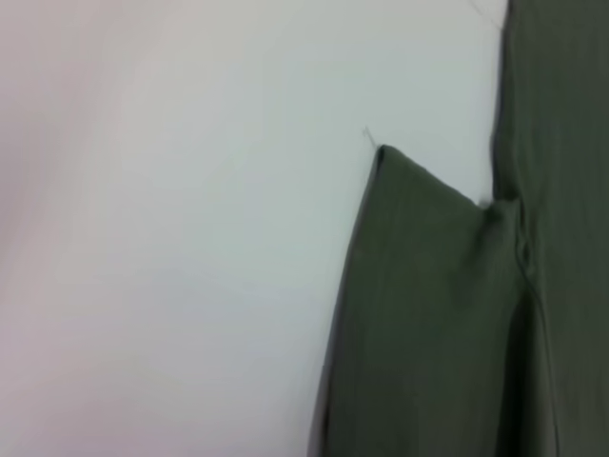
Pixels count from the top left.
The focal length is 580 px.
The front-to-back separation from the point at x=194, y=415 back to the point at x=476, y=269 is 10.8 cm.
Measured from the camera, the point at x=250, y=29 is 23.9 cm away.
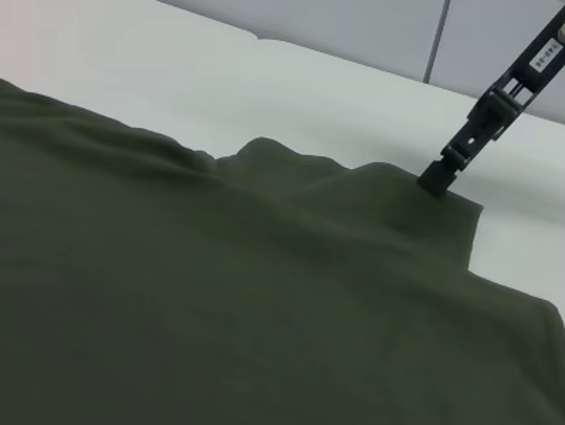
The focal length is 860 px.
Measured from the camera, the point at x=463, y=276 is 48.4 cm away.
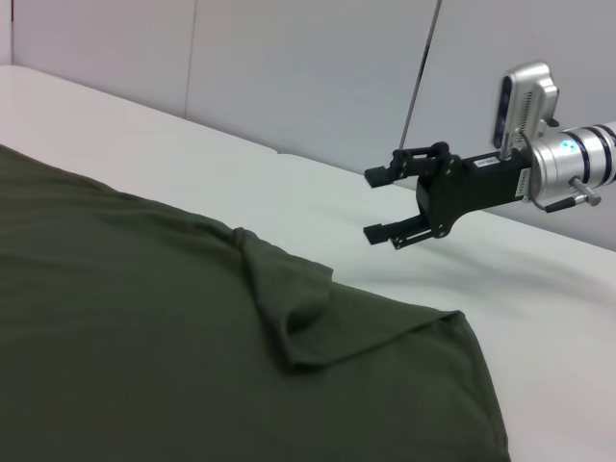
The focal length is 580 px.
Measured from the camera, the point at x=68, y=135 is 76.9 cm away.
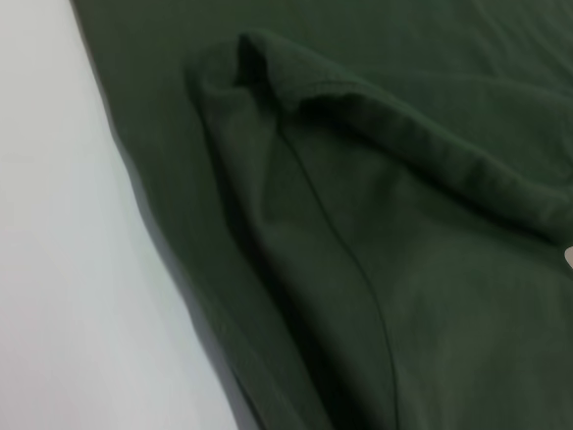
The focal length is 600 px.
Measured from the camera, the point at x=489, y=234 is 27.8 cm away.
